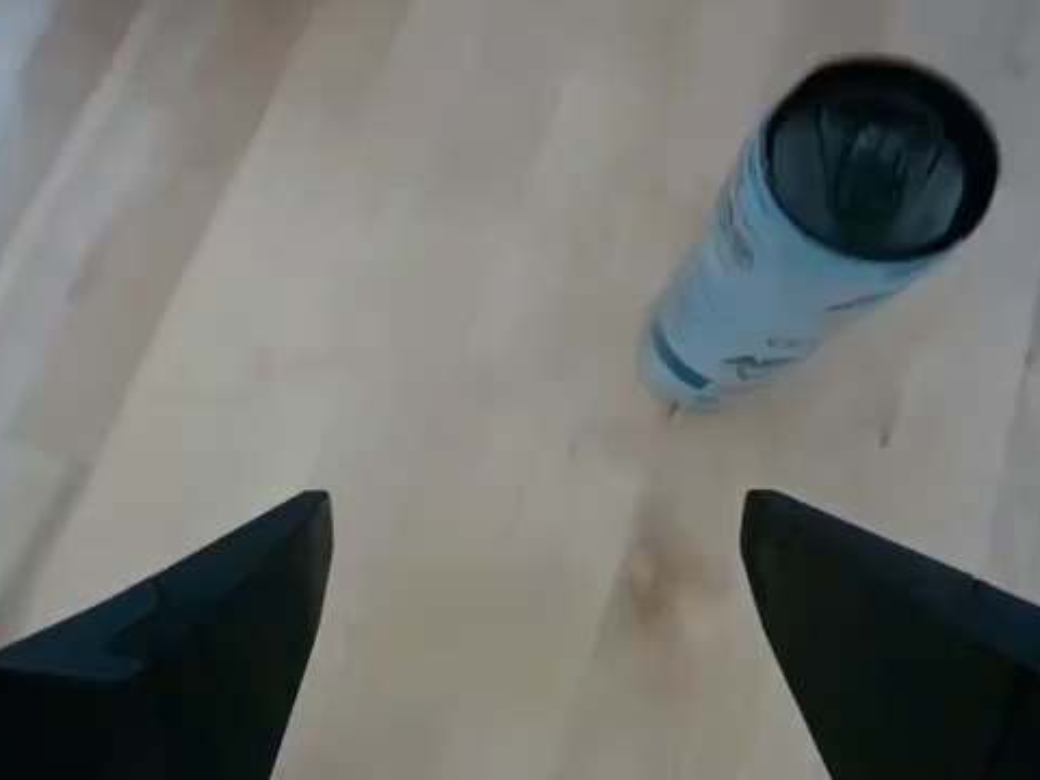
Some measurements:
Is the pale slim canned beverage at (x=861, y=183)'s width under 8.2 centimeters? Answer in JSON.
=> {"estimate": true}
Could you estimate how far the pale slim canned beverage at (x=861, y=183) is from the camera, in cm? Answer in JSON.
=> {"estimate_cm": 17.0}
